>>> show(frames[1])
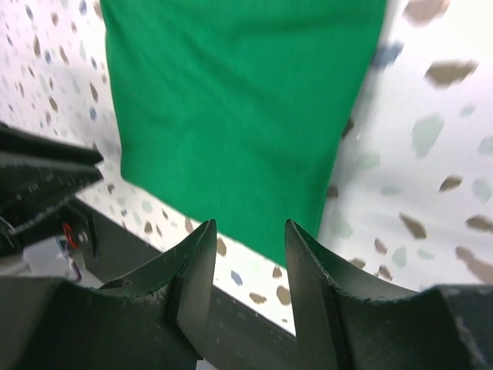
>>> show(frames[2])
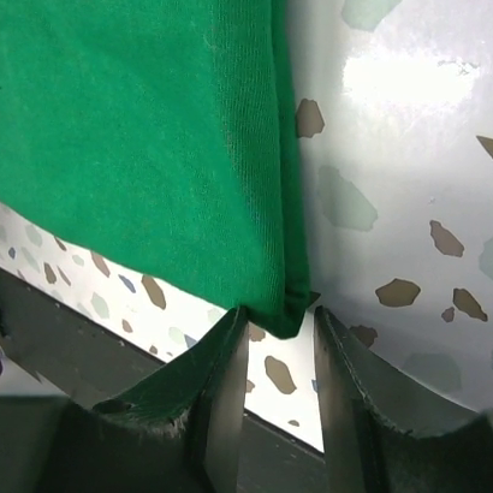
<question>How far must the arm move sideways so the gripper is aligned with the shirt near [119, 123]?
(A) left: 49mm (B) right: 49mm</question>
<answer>(A)</answer>
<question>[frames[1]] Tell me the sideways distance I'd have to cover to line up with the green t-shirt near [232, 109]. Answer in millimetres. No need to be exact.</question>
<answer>Left: 12mm</answer>
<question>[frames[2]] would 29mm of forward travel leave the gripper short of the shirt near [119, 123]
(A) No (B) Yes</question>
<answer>(B)</answer>
